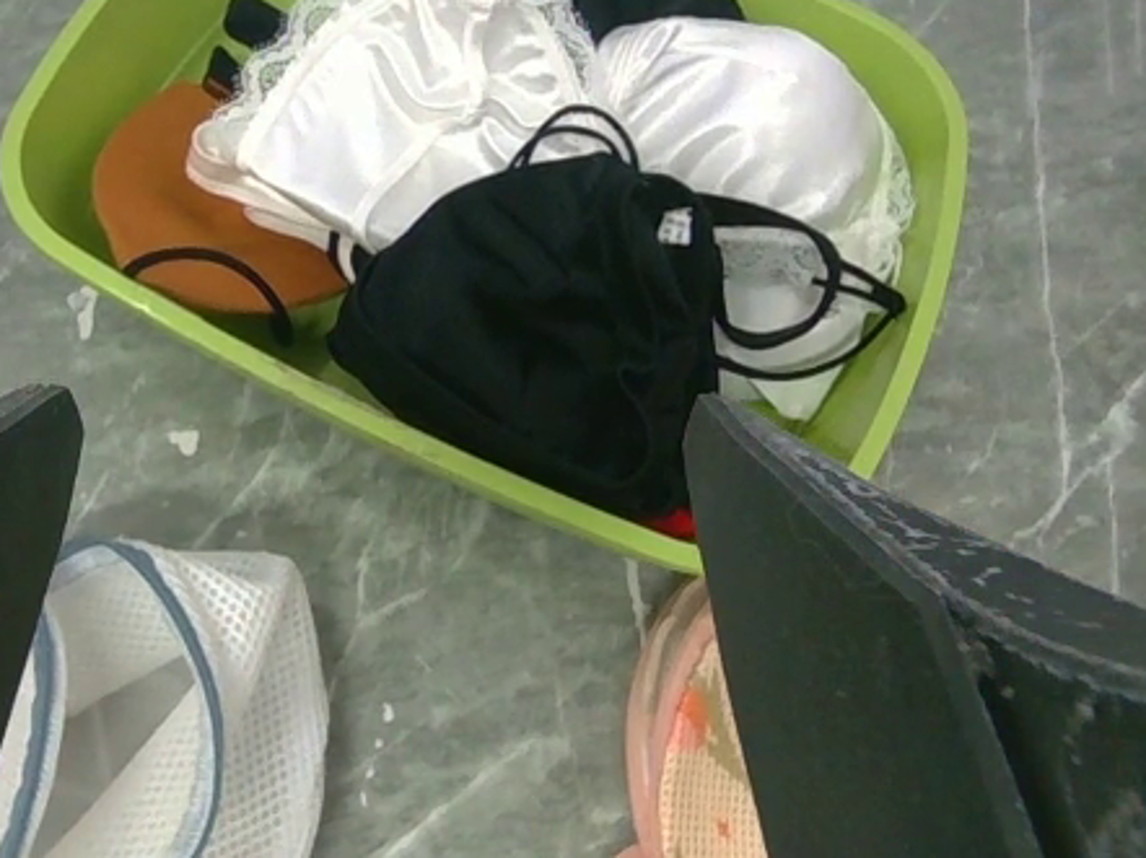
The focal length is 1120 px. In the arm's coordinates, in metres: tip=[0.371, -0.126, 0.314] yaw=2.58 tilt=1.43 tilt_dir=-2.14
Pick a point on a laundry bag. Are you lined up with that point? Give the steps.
Laundry bag: at (156, 771)
Where the gripper would land if lowered straight down: (346, 757)
Offset right in the picture ≈ -0.060 m
Offset up in the picture ≈ -0.013 m
Picture right, in the arm's axes = (cos(yaw), sin(yaw)) = (cos(2.58), sin(2.58)) = (-0.846, 0.533)
Picture up, in the arm's axes = (-sin(yaw), cos(yaw)) = (-0.533, -0.846)
Move = offset right · picture right + offset up · picture up = -0.060 · (-0.846, 0.533) + (-0.013) · (-0.533, -0.846) = (0.058, -0.021) m
Goal = tip + move = (0.371, -0.126) + (0.058, -0.021) = (0.429, -0.147) m
Length of the move = √(0.058² + (-0.021)²) = 0.062 m
Lined up (within 0.02 m)? 0.062 ≥ 0.02, so no
